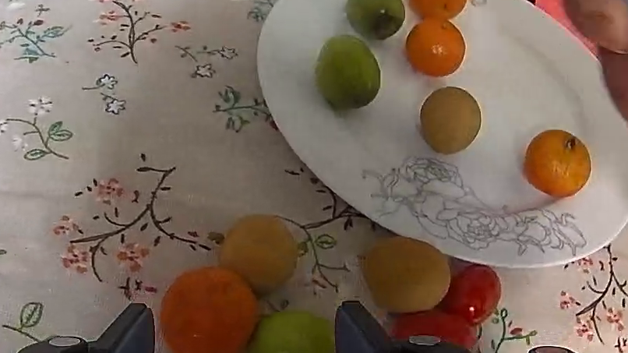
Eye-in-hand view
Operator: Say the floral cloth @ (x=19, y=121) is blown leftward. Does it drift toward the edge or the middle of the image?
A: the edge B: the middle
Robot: A
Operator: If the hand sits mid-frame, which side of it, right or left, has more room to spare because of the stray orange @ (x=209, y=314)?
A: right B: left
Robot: A
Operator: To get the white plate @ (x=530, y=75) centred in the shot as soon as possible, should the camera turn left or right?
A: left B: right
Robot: B
